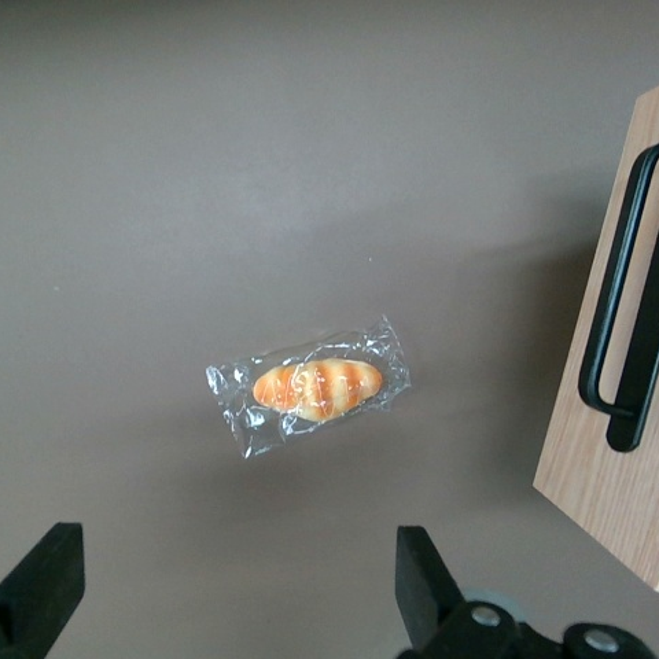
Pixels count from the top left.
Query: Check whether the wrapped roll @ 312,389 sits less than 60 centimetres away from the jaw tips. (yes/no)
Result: yes
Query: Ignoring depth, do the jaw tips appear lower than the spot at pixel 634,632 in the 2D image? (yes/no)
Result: no
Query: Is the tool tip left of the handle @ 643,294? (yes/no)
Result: yes
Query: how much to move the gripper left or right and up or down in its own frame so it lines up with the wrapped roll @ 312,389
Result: right: 0.050 metres, then down: 0.058 metres
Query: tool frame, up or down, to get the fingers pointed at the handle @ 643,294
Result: up
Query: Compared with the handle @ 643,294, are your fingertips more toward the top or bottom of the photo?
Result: bottom
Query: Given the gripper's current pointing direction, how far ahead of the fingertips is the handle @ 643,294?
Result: about 0.175 metres
